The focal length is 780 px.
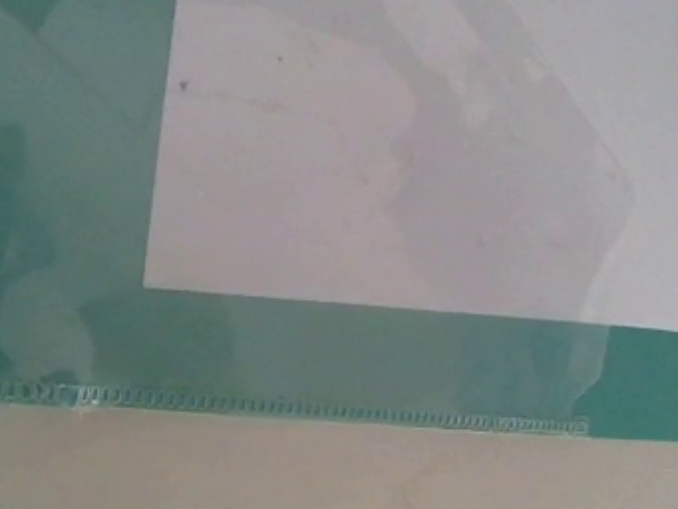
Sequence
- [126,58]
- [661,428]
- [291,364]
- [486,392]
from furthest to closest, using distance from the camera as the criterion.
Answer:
[661,428] > [486,392] > [291,364] > [126,58]

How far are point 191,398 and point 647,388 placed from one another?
12.2 centimetres

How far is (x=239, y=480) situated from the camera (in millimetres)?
154

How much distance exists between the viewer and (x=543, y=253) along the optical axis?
0.595 ft

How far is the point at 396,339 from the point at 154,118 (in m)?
0.07

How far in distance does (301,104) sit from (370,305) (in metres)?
0.04

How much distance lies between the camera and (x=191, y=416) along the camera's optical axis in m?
0.15

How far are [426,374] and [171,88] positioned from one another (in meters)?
0.08

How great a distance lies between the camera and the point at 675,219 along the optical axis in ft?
0.66

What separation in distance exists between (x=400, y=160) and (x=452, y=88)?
0.02 metres

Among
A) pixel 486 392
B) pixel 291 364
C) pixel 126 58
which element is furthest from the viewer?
pixel 486 392

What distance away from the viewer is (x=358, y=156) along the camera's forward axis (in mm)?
157

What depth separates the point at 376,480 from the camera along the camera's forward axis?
16.9 cm

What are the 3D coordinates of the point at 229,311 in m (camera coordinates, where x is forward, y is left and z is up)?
(0.148, 0.021, -0.011)

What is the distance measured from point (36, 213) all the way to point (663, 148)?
0.15 m

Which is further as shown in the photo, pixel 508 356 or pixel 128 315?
pixel 508 356

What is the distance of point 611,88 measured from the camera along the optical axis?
7.32 inches

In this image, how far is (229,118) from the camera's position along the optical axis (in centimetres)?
14.4

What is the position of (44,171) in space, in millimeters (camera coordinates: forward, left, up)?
(130, 49, 14)

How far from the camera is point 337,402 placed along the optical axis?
16.0 centimetres

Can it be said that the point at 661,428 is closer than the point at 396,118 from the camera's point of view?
No

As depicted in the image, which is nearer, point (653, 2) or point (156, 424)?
point (156, 424)

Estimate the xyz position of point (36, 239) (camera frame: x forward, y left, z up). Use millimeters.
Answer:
(131, 51, 2)
